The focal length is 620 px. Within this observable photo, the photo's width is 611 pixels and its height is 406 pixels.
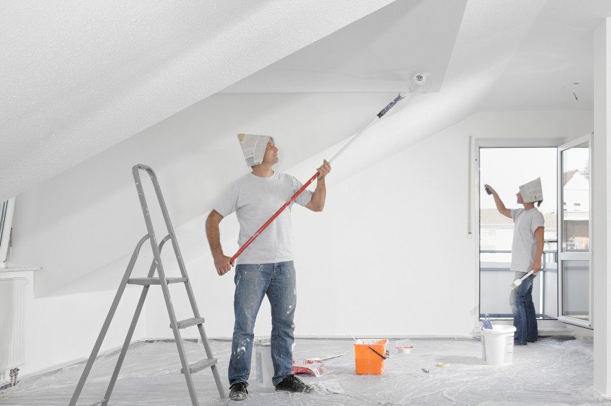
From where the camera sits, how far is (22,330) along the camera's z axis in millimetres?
3607

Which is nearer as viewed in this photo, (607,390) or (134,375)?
(607,390)

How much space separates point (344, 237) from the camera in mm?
5778

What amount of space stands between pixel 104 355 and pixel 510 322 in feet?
12.9

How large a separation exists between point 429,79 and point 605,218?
1.24 meters

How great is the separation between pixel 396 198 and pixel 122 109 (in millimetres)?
3826

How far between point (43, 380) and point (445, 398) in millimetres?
2362

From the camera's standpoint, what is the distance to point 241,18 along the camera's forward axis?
2017 mm

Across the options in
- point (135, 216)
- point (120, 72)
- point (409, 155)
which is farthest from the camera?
point (409, 155)

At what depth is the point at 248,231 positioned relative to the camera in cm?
334

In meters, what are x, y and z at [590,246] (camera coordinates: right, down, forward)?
(2.23, 0.34, 4.84)

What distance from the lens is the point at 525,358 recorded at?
14.7 ft

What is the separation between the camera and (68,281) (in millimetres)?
3998

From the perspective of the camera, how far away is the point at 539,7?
3.09 metres

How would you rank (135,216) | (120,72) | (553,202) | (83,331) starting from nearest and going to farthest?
1. (120,72)
2. (135,216)
3. (83,331)
4. (553,202)

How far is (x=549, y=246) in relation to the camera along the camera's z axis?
686cm

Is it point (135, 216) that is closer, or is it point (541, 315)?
point (135, 216)

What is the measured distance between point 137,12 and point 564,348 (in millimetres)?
4391

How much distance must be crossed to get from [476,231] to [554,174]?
226 centimetres

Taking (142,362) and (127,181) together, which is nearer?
(127,181)

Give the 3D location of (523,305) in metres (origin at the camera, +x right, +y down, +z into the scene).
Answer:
(1.84, 0.87, 5.20)

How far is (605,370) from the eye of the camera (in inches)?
127

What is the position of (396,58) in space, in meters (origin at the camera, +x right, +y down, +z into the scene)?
(0.49, -0.77, 3.29)
